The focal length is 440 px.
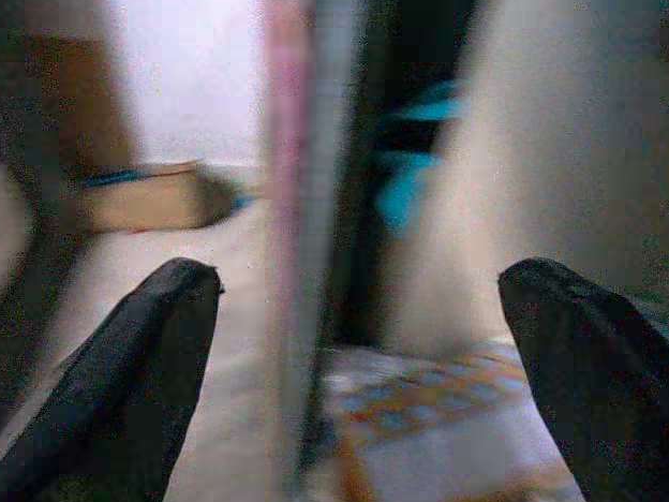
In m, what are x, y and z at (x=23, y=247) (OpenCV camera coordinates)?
(-0.605, -0.007, 0.845)

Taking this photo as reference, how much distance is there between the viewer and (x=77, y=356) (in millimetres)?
64

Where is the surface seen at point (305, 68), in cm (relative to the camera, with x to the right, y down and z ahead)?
(-1.7, -10.3, 24.5)

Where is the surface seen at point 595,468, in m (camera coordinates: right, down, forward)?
(0.043, 0.036, 0.072)

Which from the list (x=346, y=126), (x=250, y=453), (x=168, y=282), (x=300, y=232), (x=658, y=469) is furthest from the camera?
(x=250, y=453)

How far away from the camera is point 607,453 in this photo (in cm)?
6.9

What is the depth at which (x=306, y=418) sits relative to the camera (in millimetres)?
528

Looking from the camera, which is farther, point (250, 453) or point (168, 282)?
point (250, 453)

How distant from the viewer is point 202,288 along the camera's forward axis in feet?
0.292

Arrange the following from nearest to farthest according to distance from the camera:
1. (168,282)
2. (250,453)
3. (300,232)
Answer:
1. (168,282)
2. (300,232)
3. (250,453)

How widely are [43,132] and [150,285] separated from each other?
102.3 cm

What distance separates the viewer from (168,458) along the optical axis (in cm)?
7.5

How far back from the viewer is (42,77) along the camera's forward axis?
35.26 inches

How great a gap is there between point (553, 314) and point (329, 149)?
213mm

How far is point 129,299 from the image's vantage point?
75 millimetres

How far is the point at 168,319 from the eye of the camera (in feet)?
0.236

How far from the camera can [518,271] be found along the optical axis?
0.099 metres

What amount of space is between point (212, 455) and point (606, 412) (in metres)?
0.877

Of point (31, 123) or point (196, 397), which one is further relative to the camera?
point (31, 123)

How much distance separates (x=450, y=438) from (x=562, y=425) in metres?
0.440

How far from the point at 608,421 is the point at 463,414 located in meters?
0.468

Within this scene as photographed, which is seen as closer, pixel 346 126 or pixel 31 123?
pixel 346 126
